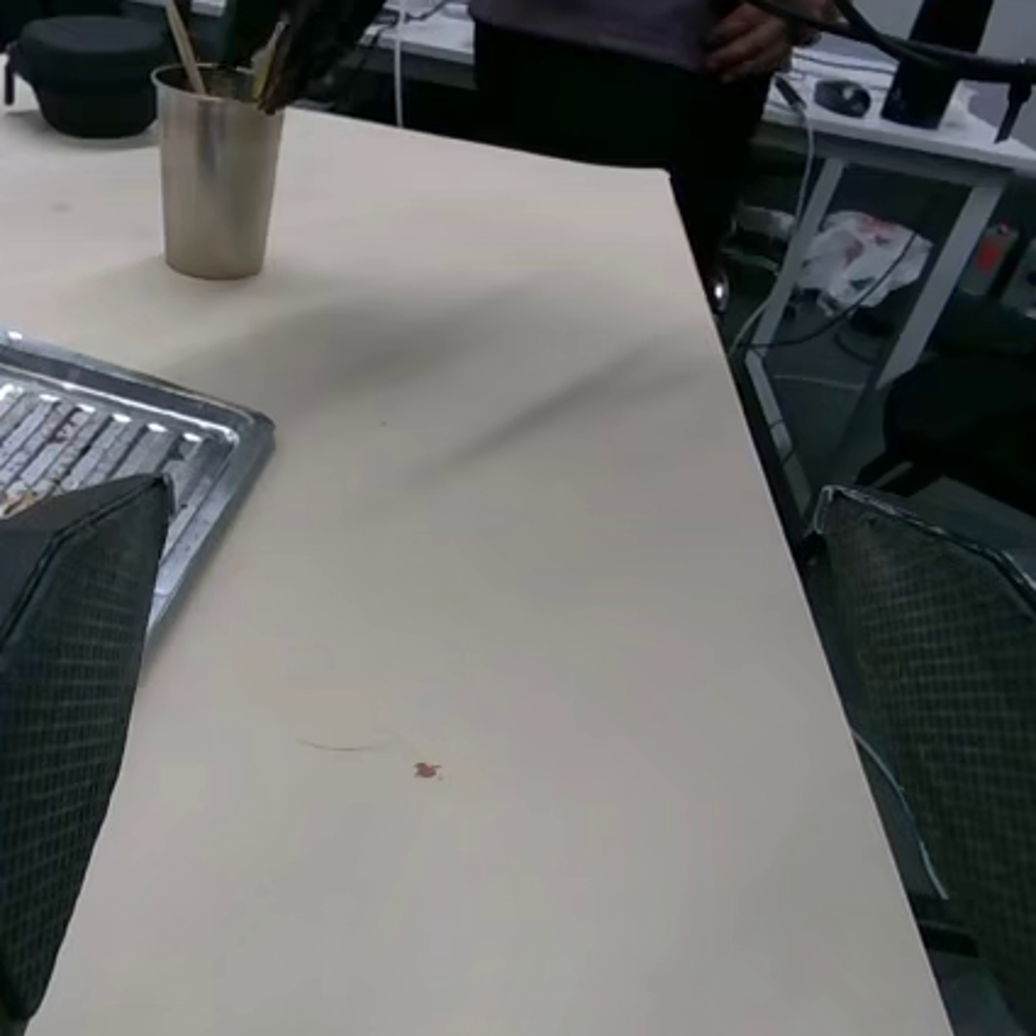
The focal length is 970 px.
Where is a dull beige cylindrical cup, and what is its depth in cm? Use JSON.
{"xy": [218, 140], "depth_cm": 41.2}
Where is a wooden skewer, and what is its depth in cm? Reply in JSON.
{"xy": [179, 35], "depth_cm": 43.1}
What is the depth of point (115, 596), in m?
0.08
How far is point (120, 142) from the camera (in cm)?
60.0
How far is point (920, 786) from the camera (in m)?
0.08
